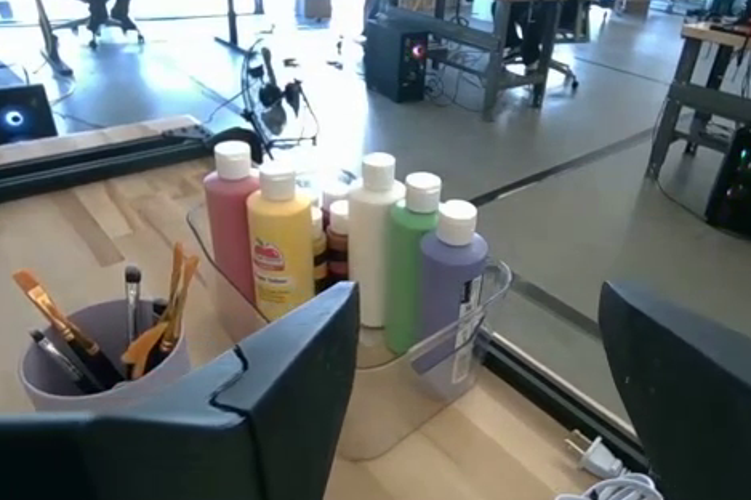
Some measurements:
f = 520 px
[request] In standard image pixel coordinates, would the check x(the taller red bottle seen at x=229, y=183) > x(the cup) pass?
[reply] yes
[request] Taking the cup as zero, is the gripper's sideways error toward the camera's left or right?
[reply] right
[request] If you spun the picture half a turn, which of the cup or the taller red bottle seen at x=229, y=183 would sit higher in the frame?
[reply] the cup
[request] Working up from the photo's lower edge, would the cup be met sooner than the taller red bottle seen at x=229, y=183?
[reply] yes
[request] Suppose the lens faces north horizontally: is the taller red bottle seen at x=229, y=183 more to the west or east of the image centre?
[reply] west
